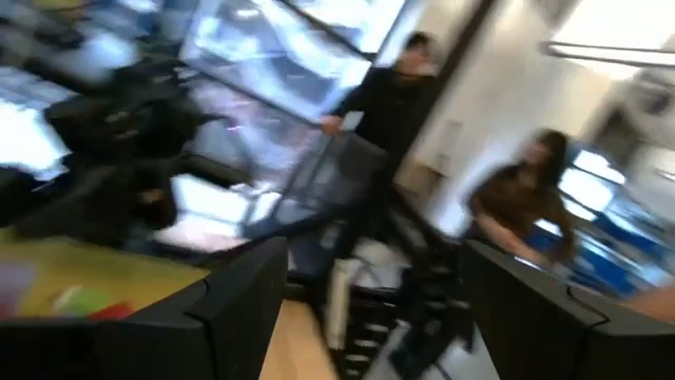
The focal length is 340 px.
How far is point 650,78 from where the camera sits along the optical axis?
3.261 m

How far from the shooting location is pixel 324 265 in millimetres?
655

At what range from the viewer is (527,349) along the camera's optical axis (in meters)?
0.072

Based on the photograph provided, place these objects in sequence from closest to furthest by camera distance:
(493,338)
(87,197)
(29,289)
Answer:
(493,338), (87,197), (29,289)

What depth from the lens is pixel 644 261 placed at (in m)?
3.260

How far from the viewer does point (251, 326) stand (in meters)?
0.076

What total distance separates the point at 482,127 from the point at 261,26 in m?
2.291

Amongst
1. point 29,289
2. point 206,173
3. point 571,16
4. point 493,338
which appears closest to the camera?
point 493,338

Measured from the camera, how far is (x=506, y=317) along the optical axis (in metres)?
0.080

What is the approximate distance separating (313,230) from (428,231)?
23.2 centimetres

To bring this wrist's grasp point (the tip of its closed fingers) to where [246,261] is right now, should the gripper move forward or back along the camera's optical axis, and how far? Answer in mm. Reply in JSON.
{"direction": "back", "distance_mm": 24}

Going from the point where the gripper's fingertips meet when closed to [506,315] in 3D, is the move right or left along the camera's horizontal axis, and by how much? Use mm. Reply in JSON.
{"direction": "right", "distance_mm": 29}

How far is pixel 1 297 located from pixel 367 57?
3460mm

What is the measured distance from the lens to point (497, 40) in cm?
307.9

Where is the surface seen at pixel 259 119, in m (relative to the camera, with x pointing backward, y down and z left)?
(-3.320, -0.717, 0.785)

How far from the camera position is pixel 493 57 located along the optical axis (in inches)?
123.03

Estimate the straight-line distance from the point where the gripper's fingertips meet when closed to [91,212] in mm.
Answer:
263

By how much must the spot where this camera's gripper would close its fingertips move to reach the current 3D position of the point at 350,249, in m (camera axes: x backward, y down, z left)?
(-0.514, 0.083, -0.008)

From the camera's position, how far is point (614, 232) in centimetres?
343.6

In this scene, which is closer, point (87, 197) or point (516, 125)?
point (87, 197)

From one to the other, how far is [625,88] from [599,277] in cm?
188.9

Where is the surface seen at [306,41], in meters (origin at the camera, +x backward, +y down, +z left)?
(-3.188, -1.422, 0.322)

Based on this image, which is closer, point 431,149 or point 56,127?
point 56,127

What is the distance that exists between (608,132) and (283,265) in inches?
171.47

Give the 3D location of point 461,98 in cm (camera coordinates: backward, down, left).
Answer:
(-324.6, -90.4, -115.1)

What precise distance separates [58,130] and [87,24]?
0.928m

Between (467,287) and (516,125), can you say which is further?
(516,125)
